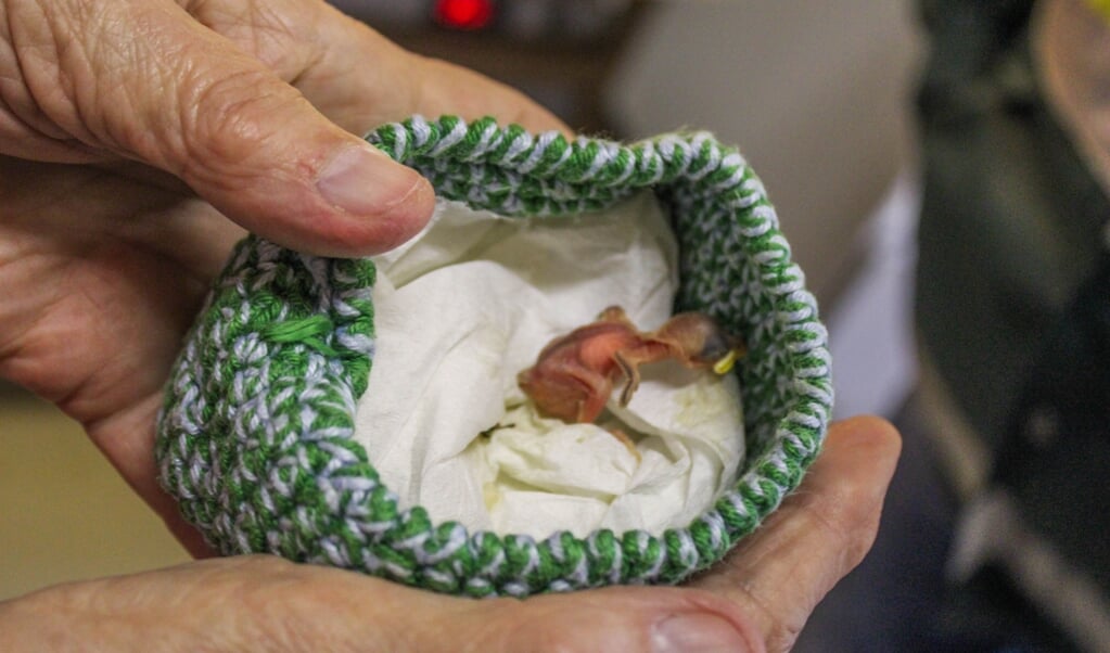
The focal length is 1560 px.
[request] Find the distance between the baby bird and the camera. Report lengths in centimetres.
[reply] The camera is 26.8 cm from the baby bird.
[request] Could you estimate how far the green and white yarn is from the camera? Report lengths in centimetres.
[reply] The depth is 23.9 cm.
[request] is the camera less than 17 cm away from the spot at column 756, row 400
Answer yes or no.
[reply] No.
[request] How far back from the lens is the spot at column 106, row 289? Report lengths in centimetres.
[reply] About 29.0 cm.
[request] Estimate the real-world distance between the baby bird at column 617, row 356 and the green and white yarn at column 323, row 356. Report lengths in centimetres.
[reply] 5.4 cm or so.
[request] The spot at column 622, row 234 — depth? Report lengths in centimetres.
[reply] Its depth is about 28.4 cm.
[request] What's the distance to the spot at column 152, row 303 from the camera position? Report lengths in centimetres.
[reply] 29.2 cm or so.
